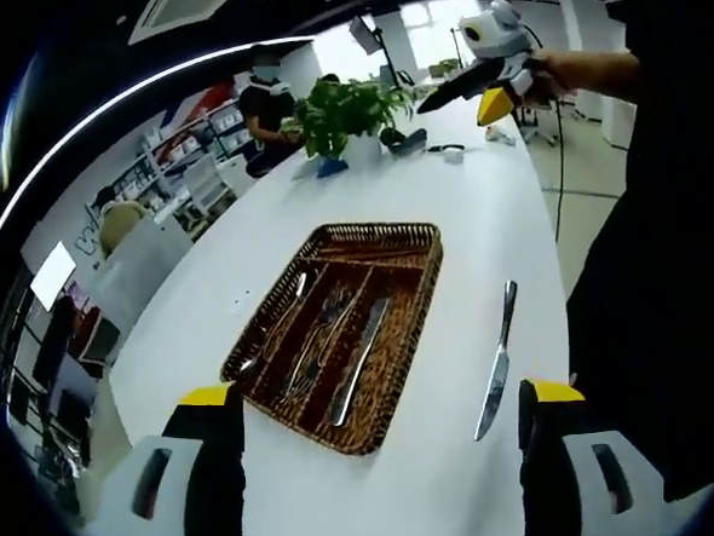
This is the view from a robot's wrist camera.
Along the camera's viewing axis, the point at (335,69) is 429.0 cm out.
Along the camera's viewing axis, the point at (491,454) is 18.4 cm out.
Along the camera's viewing axis, the point at (172,148) is 370.8 cm out.
Along the camera's viewing axis, the point at (343,144) is 73.1 cm out.
Along the camera's viewing axis, the point at (254,453) is 26.4 cm out.
Along the camera's viewing axis, the point at (246,230) is 78.4 cm out.
The range from the camera to the point at (312,374) is 32.9 cm.
The straight-line distance between the point at (491,454) and the point at (335,69) is 611.3 cm.
